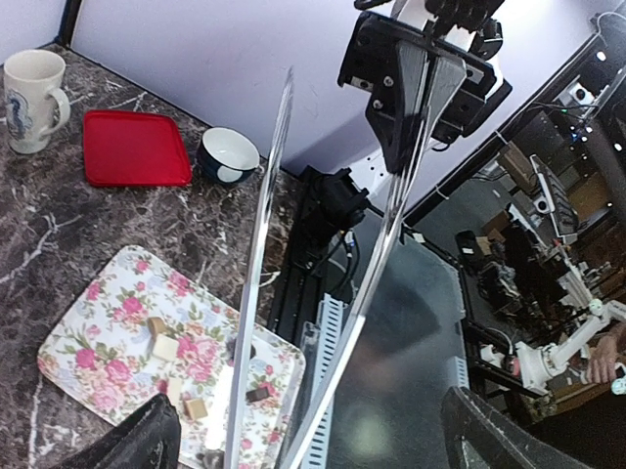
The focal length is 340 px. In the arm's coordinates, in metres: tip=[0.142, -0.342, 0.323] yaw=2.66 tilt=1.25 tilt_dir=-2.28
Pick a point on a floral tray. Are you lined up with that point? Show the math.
Floral tray: pixel (94, 356)
Spot straight below the gripper: (153, 455)
Offset right in the picture ≈ -0.089 m
Offset up in the picture ≈ 0.092 m
Picture right, in the arm's axes = (cos(yaw), sin(yaw)) = (cos(2.66), sin(2.66)) = (-0.886, 0.463)
Picture up, in the arm's axes = (-sin(yaw), cos(yaw)) = (-0.463, -0.886)
Move = offset right × picture right + offset up × picture up = -0.089 × (-0.886, 0.463) + 0.092 × (-0.463, -0.886) = (0.036, -0.123) m
New position = tip + move = (0.142, -0.342) + (0.036, -0.123) = (0.178, -0.465) m
Length of the move = √(0.036² + (-0.123)²) = 0.128 m
Lined up (within 0.02 m)? 0.128 ≥ 0.02, so no
